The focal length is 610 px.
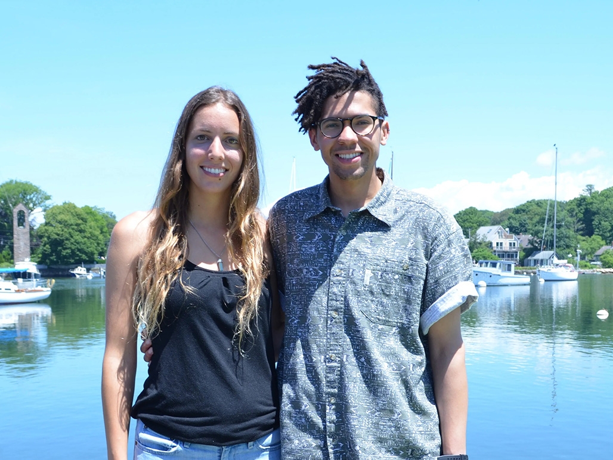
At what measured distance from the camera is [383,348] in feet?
8.18

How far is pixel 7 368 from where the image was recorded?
18009mm

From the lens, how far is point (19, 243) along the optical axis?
71.4 meters

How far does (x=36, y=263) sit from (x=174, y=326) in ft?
268

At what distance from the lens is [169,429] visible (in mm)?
2467

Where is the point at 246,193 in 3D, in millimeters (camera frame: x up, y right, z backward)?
(174, -282, -2882)

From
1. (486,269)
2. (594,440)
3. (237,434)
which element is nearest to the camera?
(237,434)

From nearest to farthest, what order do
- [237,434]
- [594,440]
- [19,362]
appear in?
[237,434] < [594,440] < [19,362]

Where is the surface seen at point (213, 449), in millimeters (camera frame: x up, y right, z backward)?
(-883, -375, -2465)

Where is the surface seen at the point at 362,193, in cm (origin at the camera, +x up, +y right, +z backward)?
(16, 25, -267)

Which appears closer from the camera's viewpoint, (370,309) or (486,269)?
(370,309)

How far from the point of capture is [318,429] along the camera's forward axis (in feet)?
8.06

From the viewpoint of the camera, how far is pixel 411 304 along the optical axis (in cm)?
255

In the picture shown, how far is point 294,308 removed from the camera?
8.64 ft

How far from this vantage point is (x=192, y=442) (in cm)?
246

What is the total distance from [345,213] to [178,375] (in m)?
0.98

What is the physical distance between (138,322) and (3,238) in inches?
3258

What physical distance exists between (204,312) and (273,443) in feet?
2.02

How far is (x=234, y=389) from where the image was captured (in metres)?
2.53

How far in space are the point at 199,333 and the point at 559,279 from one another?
210 ft

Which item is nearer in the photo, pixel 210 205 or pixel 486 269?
pixel 210 205

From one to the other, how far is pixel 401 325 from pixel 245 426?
2.49 ft
